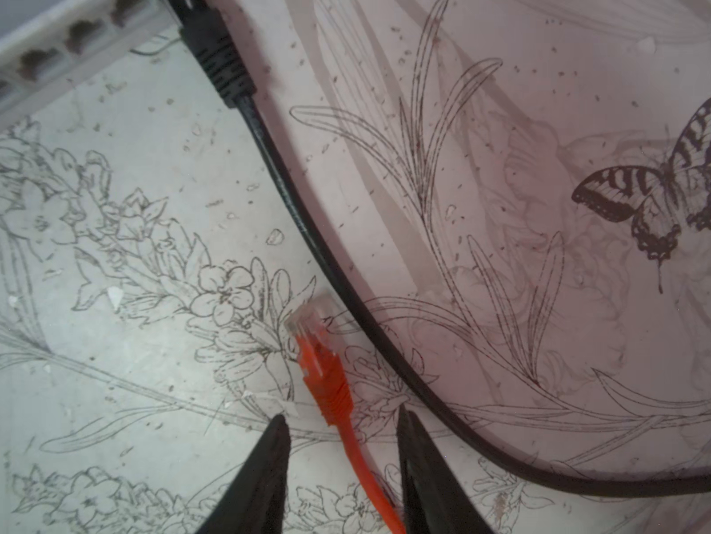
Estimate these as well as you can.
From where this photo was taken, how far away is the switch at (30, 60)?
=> 7.9 centimeters
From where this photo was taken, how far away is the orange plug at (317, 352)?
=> 10.7 centimeters
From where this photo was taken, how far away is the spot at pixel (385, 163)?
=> 11.5 centimeters
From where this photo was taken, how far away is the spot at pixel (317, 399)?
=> 10.9 centimeters
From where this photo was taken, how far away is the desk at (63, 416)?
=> 10.2 centimeters
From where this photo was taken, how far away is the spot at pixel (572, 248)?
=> 13.5 centimeters
